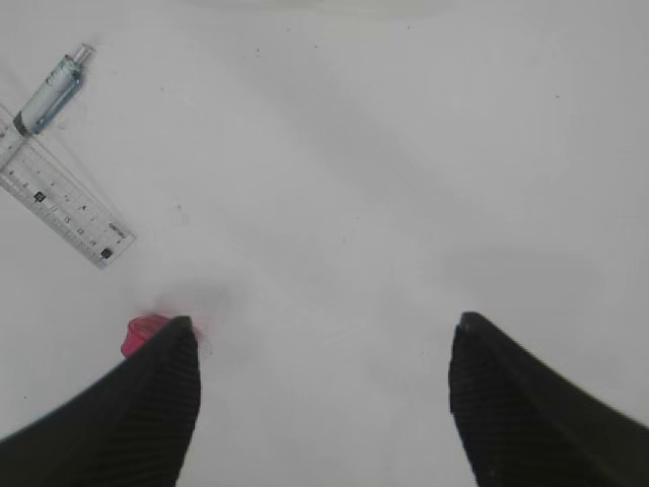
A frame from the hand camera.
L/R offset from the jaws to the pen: Left 14.7 centimetres.
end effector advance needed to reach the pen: 20.1 centimetres.
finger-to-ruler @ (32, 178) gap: 25.6 centimetres.
